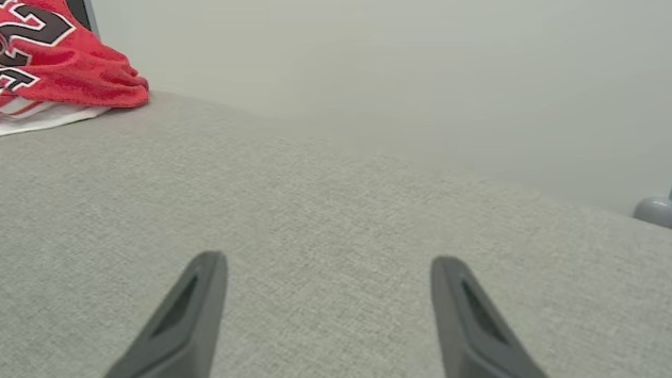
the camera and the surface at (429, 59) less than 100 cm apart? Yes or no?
yes
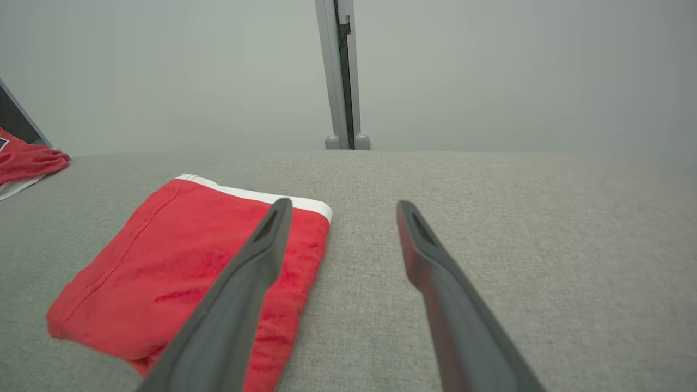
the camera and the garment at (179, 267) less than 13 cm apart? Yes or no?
no
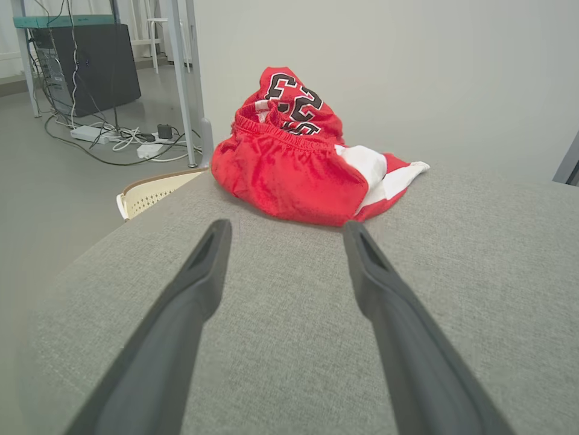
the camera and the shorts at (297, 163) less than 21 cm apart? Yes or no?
no
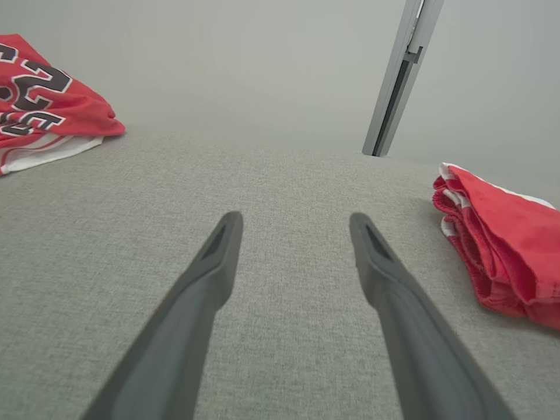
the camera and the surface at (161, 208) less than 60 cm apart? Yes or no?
yes
